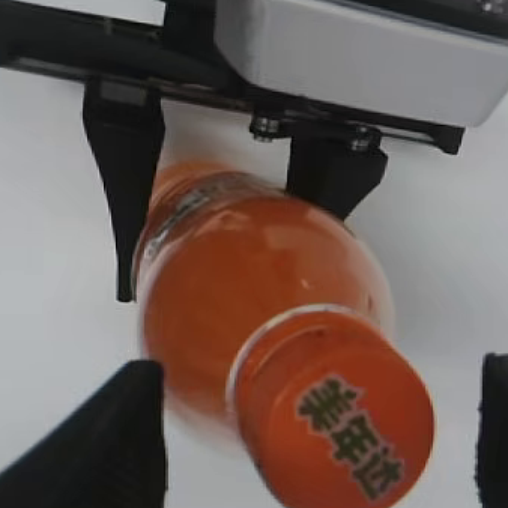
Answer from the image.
Query: Tell the distance of the fingers tips to the cap located at (340, 433). [inches]
Result: 0.3
